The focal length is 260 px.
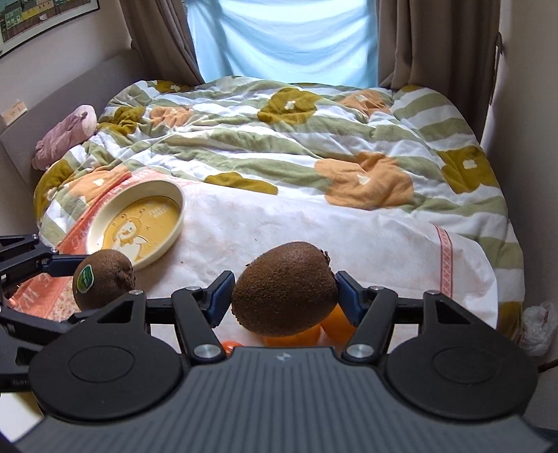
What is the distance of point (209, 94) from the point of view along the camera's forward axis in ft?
4.093

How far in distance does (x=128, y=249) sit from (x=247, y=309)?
1.105 feet

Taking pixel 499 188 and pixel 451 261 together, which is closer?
pixel 451 261

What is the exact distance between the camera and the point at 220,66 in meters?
1.483

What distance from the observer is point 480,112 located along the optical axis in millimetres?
940

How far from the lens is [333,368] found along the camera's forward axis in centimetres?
5.1

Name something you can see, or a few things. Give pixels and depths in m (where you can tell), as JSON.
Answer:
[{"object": "bowl", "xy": [174, 198], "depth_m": 0.421}, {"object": "pink-patterned cloth", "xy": [74, 237], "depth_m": 0.377}, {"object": "floral quilt", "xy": [279, 140], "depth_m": 0.844}, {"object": "purple plush", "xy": [64, 135]}, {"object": "plain kiwi", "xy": [283, 292], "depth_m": 0.114}]

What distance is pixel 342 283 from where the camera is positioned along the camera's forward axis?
0.388 feet

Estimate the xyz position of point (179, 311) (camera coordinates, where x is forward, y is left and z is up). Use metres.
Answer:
(0.078, 0.034, -0.032)

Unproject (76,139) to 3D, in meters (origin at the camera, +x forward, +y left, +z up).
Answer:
(0.892, 0.956, 0.350)

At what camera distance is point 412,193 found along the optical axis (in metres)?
0.621

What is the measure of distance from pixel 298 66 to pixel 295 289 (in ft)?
5.002

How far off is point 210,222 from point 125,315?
32.3cm

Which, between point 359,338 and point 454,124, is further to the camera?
point 454,124

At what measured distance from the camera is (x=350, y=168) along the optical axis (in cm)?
71.1

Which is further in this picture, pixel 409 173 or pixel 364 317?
pixel 409 173

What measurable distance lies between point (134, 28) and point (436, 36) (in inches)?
68.99

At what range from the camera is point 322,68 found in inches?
51.61
